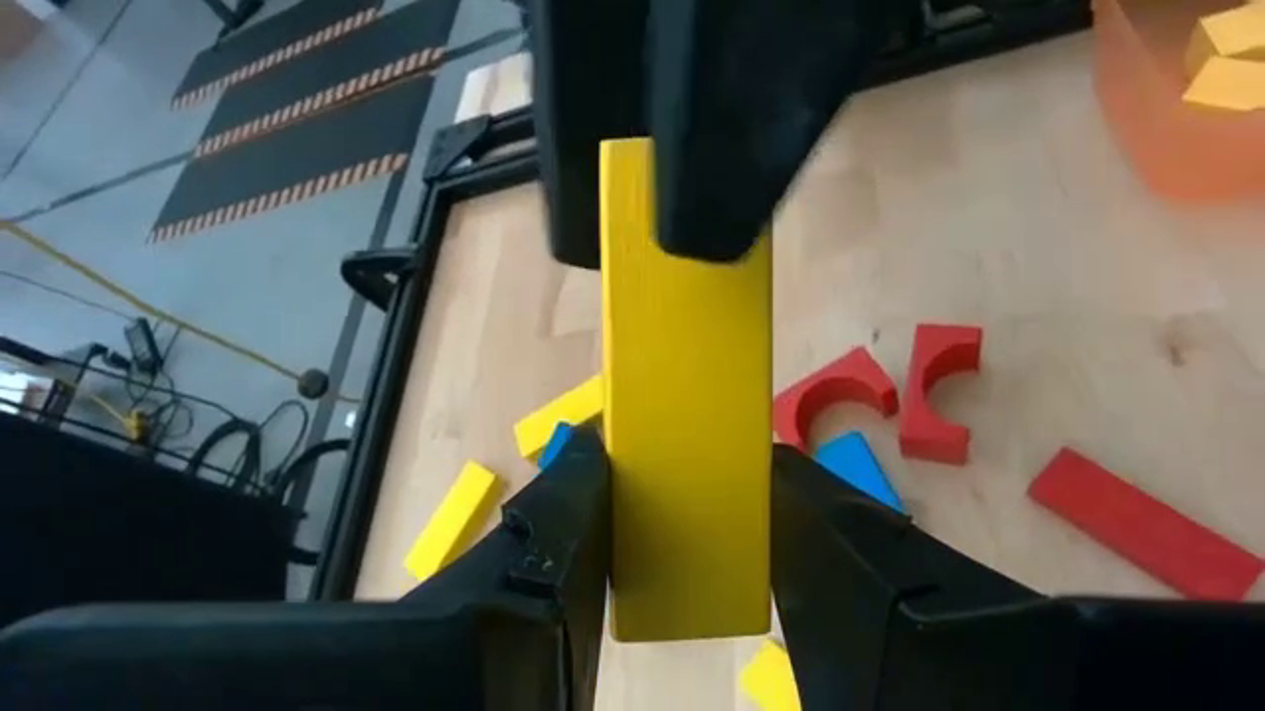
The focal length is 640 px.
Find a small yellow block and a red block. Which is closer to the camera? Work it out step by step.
Small yellow block: at (574, 407), depth ≈ 39.5 cm
Red block: at (1131, 522), depth ≈ 25.8 cm
Depths: 25.8 < 39.5
Closer to the camera: red block
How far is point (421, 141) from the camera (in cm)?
230.4
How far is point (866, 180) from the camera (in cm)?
40.4
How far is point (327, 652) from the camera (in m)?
0.036
